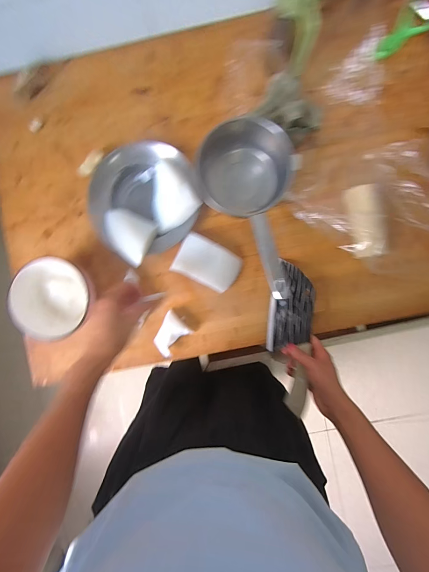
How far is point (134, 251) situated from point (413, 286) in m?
0.524

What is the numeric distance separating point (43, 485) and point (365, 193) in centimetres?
60.1

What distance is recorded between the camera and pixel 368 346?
1.217 metres

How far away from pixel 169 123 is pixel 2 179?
35.2 cm

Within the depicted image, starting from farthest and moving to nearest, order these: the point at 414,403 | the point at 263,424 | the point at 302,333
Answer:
the point at 414,403, the point at 302,333, the point at 263,424

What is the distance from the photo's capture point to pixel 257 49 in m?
0.514

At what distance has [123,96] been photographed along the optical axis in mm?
557

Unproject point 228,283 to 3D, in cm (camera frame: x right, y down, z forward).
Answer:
(2.7, -0.4, 54.8)

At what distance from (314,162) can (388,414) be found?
47.03 inches

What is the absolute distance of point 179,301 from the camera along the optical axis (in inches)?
22.13

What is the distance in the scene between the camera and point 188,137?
56.3 centimetres

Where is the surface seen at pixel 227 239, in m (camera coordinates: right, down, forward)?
(0.025, -0.092, 0.557)

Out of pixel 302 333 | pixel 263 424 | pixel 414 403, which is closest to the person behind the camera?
pixel 263 424

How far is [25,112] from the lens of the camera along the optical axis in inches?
22.14

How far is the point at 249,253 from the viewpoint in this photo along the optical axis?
0.548 m

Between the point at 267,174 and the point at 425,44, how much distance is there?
0.394 meters

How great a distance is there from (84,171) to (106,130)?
0.328 feet

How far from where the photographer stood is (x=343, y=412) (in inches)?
15.69

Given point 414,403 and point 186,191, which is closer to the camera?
point 186,191

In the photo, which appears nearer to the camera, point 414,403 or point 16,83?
point 16,83

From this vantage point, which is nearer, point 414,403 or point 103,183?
point 103,183

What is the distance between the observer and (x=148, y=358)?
1.826 feet

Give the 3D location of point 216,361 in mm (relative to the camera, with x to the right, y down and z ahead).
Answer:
(4, 176, 670)
